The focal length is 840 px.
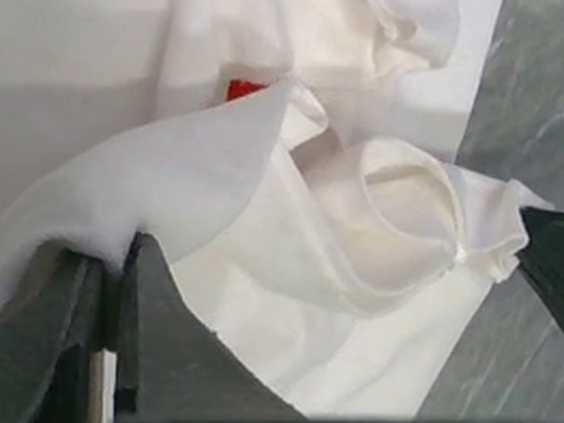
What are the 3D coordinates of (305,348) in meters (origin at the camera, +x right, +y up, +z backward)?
(0.007, -0.045, -0.284)

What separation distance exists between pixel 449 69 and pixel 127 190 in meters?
0.187

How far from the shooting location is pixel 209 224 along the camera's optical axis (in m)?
0.175

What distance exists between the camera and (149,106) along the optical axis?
21.6 cm

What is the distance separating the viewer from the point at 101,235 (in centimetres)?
13.8

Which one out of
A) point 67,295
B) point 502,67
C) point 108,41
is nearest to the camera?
point 67,295

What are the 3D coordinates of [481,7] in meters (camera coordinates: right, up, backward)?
(0.072, 0.075, -0.317)

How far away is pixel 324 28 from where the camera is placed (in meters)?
0.252

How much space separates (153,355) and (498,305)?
38.4cm

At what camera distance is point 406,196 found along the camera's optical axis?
25.7cm

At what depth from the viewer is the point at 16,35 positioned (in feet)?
0.605

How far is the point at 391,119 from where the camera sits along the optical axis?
296 mm

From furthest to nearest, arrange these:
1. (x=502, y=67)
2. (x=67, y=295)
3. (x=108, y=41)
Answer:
(x=502, y=67) > (x=108, y=41) > (x=67, y=295)

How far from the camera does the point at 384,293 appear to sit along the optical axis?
245mm

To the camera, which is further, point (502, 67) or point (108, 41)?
point (502, 67)

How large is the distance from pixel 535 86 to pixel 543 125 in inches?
1.08

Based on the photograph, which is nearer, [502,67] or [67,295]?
[67,295]

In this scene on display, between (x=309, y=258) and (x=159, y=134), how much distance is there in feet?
0.213

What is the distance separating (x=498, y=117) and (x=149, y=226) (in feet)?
0.839

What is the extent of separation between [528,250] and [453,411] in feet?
0.631

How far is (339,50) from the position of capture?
259mm

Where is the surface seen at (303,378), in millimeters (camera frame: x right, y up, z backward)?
(6, -57, -299)
